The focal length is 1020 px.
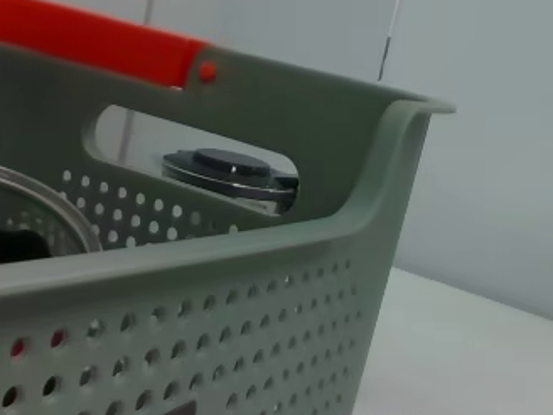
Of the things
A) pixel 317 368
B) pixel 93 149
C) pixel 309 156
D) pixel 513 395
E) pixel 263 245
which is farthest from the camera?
pixel 513 395

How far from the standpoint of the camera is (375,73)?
0.97m

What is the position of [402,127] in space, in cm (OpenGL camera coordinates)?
(3.8, 2.5, -31.2)

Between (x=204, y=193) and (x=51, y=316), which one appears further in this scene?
(x=204, y=193)

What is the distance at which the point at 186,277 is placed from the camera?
238 millimetres

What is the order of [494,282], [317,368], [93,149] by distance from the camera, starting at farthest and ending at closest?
[494,282] → [93,149] → [317,368]

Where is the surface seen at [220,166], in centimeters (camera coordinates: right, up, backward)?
(-3.3, 2.4, -60.7)

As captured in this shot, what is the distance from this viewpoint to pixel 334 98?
1.330ft

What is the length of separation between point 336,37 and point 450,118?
5.99 inches

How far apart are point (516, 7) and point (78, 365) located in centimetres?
78.8

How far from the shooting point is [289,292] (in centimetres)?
29.1

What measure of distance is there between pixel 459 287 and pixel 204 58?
22.74 inches

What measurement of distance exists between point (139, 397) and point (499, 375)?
1.711 feet

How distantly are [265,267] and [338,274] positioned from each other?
52mm

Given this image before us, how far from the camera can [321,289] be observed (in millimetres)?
310

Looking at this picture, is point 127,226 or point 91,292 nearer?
point 91,292

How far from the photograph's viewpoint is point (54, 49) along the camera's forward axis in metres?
0.47

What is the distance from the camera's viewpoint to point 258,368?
11.29 inches

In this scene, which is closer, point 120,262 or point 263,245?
point 120,262

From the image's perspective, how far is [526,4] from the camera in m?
0.92

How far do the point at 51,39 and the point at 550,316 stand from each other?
0.60m

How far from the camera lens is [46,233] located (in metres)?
0.32

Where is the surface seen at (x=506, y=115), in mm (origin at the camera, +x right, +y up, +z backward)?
(212, 85, -937)
